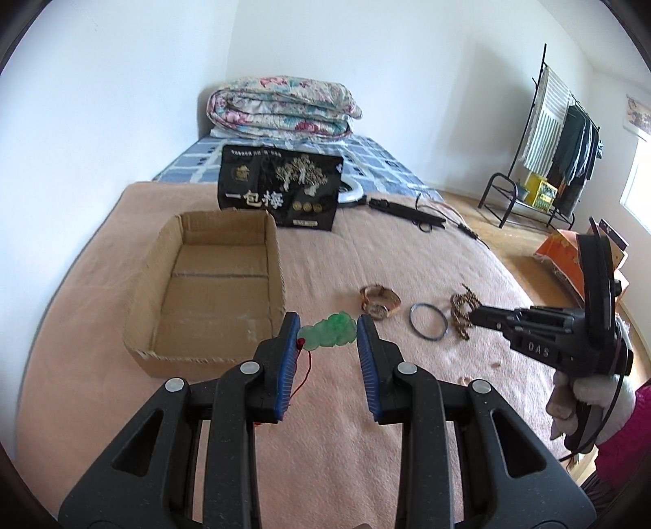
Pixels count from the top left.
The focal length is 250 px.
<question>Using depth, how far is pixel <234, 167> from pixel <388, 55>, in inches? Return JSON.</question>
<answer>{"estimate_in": 61.5}</answer>
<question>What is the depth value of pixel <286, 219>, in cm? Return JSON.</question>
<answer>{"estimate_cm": 48.5}</answer>
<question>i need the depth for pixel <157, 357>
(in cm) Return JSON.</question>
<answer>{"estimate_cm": 17.9}</answer>
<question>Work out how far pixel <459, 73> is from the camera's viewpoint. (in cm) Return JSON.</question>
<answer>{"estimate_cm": 133.3}</answer>
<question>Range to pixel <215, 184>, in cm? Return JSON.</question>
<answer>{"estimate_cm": 59.6}</answer>
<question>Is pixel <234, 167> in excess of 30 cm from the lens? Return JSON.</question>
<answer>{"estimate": true}</answer>
